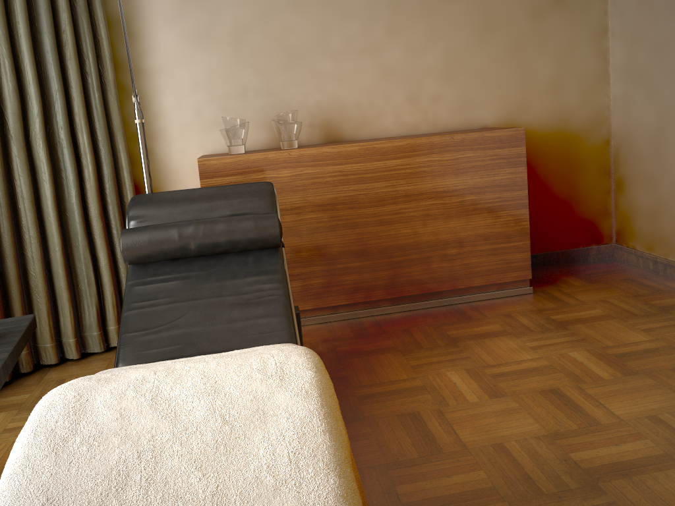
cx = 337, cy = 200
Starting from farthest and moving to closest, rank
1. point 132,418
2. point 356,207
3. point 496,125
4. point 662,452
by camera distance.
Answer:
point 496,125 → point 356,207 → point 662,452 → point 132,418

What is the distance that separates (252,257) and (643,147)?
2.42 m

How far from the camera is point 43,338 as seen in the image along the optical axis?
268 cm

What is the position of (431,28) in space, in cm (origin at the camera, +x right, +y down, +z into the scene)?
(54, -99, 333)

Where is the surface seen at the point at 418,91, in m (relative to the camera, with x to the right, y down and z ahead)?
(0.47, -0.63, 3.36)

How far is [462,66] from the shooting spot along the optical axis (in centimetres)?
338

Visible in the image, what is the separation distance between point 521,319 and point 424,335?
485 millimetres

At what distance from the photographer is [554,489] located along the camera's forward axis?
5.07ft

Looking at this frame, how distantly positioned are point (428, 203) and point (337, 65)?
0.95m

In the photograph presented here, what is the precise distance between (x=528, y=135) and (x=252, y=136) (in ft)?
5.38

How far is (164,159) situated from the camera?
318cm

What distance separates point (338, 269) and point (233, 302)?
1031 mm

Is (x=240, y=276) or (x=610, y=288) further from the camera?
(x=610, y=288)

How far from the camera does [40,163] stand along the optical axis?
2619 mm

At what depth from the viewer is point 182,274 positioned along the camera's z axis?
209 cm

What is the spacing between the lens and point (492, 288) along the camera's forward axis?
313 centimetres

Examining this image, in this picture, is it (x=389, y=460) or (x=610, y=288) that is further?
(x=610, y=288)

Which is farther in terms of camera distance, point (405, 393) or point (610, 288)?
point (610, 288)

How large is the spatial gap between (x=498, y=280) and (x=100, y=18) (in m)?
2.41

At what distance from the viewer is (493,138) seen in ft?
9.84

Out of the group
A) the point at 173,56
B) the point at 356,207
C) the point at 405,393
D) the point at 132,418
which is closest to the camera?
the point at 132,418

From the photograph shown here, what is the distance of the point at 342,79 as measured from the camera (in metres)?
3.28

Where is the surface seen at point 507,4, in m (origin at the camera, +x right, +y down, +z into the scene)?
(0.99, -1.14, 3.38)
